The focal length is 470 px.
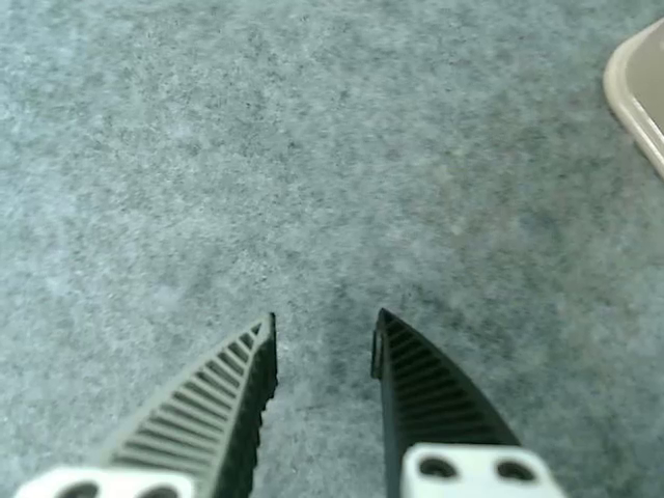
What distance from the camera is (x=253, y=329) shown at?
0.116 m

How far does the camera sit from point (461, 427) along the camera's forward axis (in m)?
0.086

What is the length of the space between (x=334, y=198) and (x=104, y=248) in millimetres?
87

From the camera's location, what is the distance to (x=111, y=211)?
6.83 inches

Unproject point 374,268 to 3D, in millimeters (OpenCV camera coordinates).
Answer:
(18, 7, 170)

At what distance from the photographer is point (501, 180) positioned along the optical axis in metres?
0.168

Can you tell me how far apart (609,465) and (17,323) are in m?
0.221

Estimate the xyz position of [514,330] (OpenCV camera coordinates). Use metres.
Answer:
(0.068, 0.029, 0.167)

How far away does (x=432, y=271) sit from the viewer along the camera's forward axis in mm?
169

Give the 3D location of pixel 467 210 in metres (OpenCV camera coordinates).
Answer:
(0.051, -0.014, 0.168)

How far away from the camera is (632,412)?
167mm

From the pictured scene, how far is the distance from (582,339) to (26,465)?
208 mm

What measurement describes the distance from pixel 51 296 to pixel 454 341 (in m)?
0.148

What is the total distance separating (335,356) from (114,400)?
0.274 ft

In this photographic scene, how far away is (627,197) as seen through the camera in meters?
0.165

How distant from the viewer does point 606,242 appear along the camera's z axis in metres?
0.166

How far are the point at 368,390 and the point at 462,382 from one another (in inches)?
3.09

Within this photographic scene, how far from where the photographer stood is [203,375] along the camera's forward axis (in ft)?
0.323
